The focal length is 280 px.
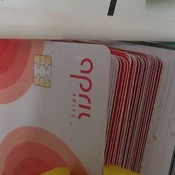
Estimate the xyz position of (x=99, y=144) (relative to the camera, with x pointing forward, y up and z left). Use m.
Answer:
(0.079, -0.016, -0.003)

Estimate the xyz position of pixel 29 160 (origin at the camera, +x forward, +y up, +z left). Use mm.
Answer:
(100, -26, 21)

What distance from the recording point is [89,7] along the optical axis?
139 mm

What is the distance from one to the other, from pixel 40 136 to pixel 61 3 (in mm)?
67

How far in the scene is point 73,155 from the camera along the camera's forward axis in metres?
0.086

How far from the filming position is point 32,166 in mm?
100

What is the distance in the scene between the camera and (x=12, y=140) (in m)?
0.107

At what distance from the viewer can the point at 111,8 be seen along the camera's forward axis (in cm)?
14.7

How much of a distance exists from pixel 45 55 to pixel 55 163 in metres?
0.035

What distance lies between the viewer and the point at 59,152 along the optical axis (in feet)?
0.293

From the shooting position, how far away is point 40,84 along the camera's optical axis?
0.300ft

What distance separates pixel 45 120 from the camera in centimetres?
9.1

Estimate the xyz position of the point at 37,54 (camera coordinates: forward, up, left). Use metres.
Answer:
(0.092, 0.011, 0.017)

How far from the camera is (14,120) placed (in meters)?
0.104
